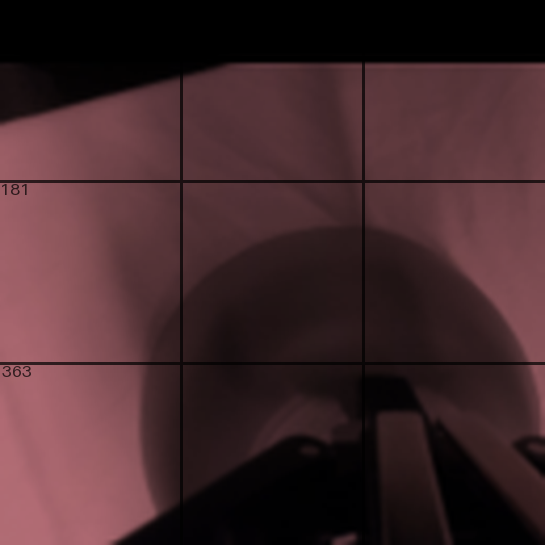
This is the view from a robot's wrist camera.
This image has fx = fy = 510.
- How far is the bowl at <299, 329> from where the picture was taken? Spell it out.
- seventeen centimetres
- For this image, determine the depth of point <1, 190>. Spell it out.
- twenty-one centimetres
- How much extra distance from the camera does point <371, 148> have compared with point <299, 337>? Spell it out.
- five centimetres
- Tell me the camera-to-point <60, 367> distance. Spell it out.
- twenty-two centimetres
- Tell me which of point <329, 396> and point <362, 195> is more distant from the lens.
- point <362, 195>
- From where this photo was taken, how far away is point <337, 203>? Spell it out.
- twenty-two centimetres
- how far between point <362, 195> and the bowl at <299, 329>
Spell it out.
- eight centimetres
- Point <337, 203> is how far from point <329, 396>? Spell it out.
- nine centimetres
